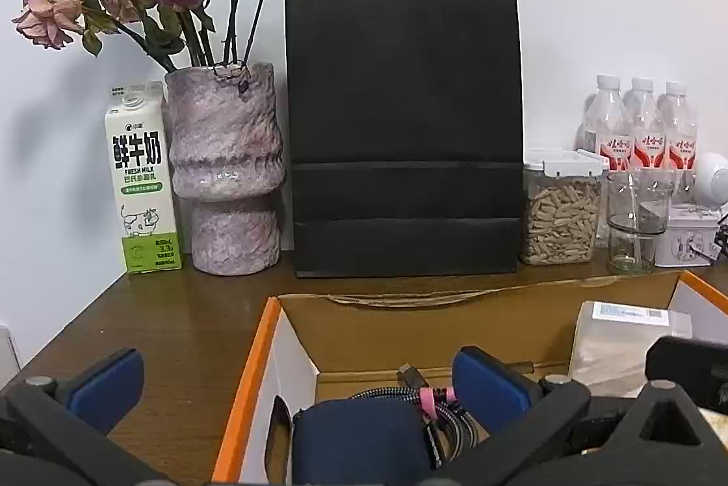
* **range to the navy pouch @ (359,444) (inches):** 8.7
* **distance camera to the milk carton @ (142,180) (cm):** 56.8
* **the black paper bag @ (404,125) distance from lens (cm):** 50.1
